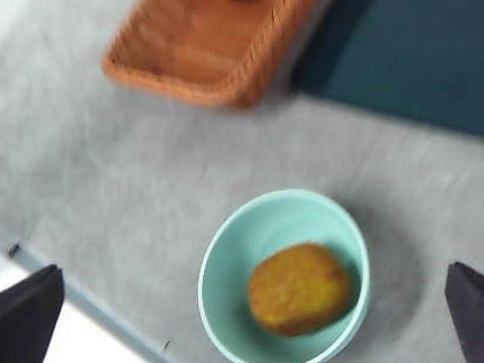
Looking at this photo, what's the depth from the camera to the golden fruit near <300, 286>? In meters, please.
0.338 m

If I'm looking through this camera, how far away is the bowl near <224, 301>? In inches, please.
14.4 in

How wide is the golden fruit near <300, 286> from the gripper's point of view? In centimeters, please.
6.9 cm

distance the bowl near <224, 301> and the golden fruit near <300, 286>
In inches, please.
2.4 in

